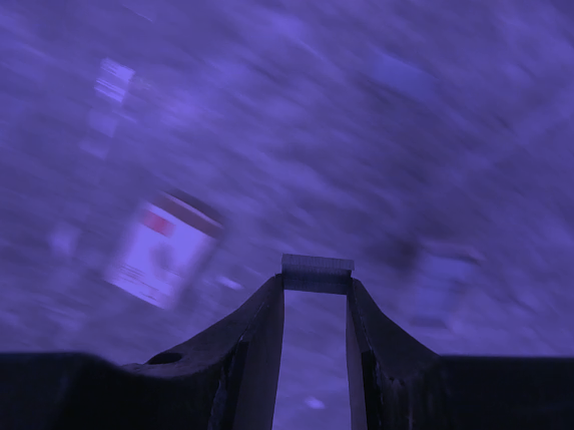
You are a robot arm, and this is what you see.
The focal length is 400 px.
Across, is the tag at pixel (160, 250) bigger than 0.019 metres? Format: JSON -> {"value": true}
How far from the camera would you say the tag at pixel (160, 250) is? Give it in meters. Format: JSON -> {"value_m": 0.188}
